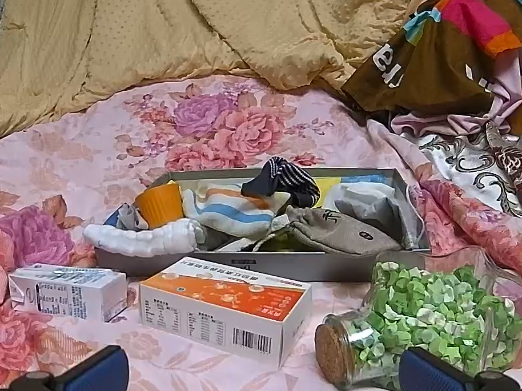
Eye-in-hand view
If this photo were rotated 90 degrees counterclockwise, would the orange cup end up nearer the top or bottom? bottom
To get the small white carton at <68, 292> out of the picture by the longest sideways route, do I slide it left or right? right
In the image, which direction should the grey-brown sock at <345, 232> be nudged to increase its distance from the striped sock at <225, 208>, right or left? right
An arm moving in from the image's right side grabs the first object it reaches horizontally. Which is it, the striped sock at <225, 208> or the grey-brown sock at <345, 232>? the grey-brown sock
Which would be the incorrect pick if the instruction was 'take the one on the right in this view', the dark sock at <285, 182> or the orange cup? the orange cup
